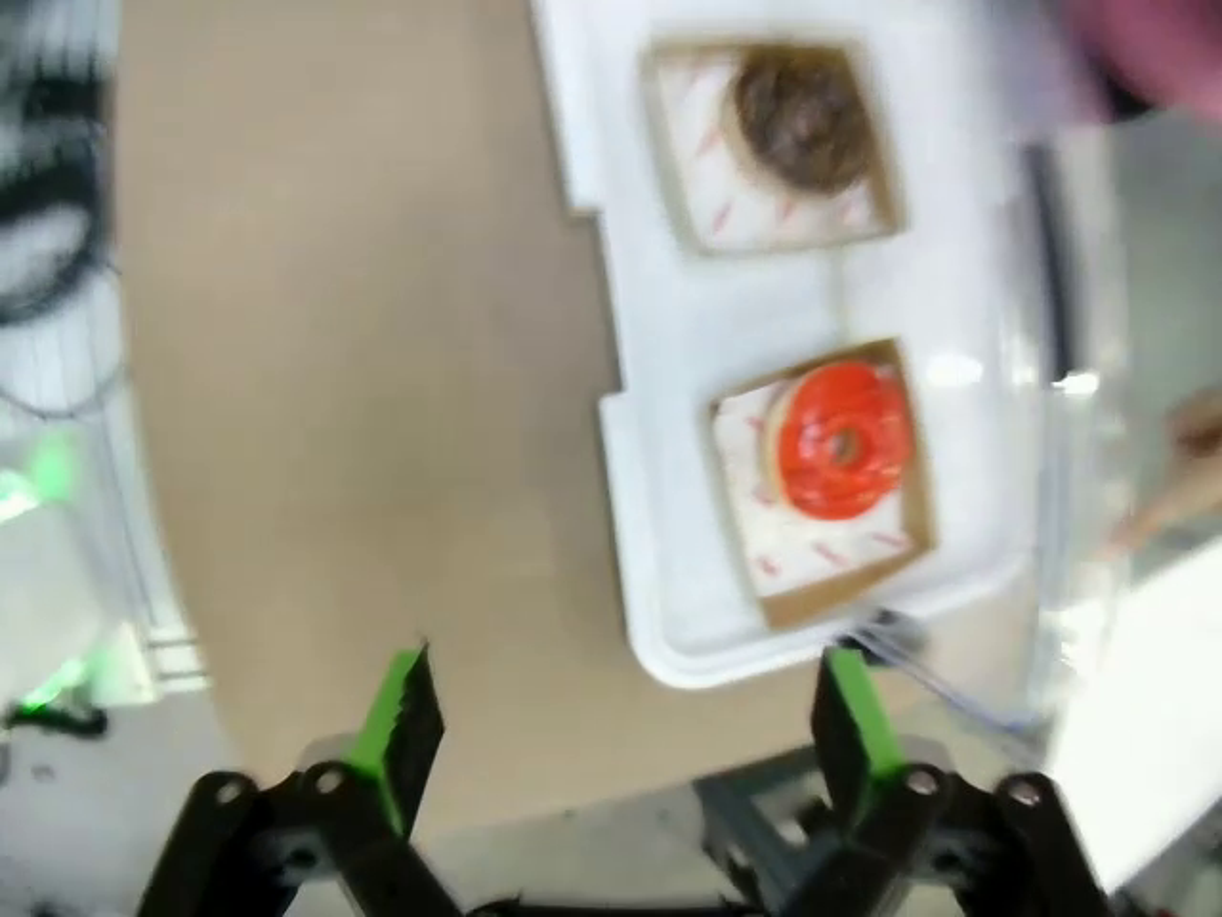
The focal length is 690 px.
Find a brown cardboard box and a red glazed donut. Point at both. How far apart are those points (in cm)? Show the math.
Brown cardboard box: at (787, 610), depth ~ 40.9 cm
Red glazed donut: at (842, 438), depth ~ 37.8 cm
Gap in the image plane ~ 10.6 cm
Depth gap = 40.9 - 37.8 = 3.1 cm
Distance = sqrt(gap in the image plane**2 + depth gap**2) = sqrt(10.6**2 + 3.1**2) = 11.0 cm
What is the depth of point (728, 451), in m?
0.390
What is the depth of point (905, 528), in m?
0.425
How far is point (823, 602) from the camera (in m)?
0.408
